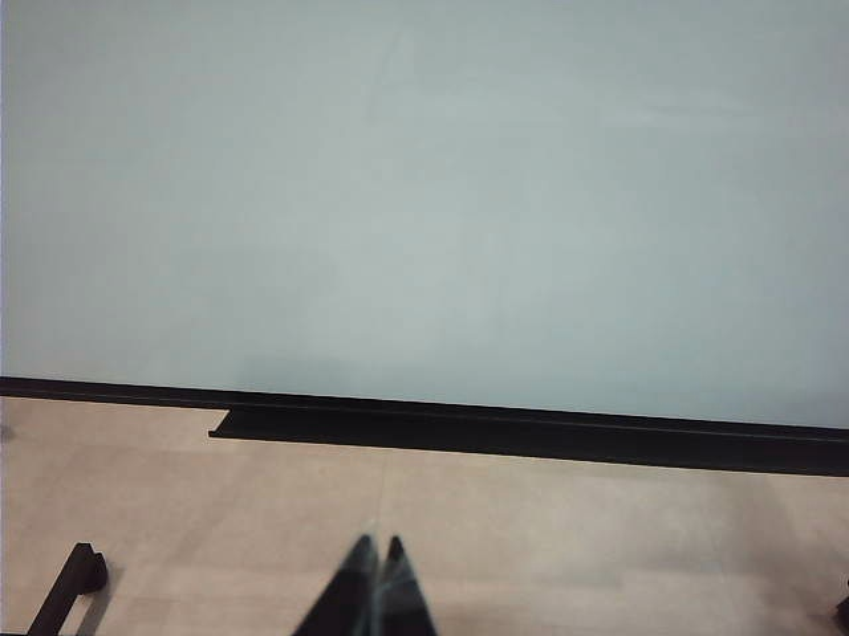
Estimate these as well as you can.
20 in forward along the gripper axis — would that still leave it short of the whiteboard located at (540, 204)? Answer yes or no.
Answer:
No.
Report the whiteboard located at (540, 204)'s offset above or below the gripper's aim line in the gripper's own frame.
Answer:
8.1 cm down.
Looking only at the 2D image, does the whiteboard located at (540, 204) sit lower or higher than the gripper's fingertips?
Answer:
Higher.
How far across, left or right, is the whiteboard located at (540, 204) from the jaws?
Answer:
9.3 cm to the right.
